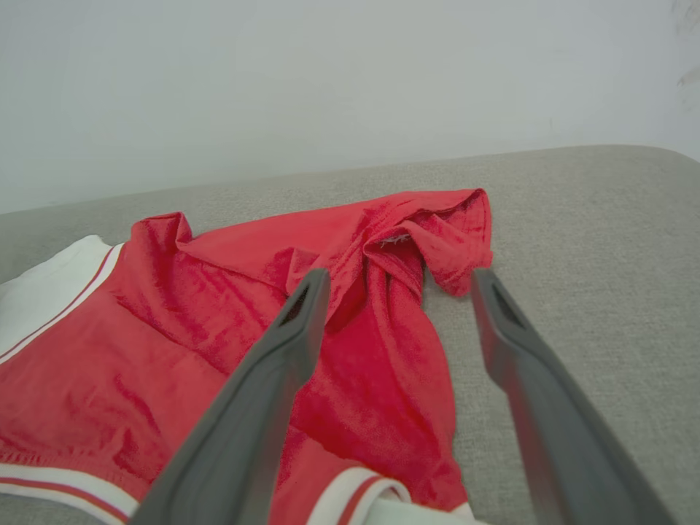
garment pixel: x=184, y=328
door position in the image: Can't see any door
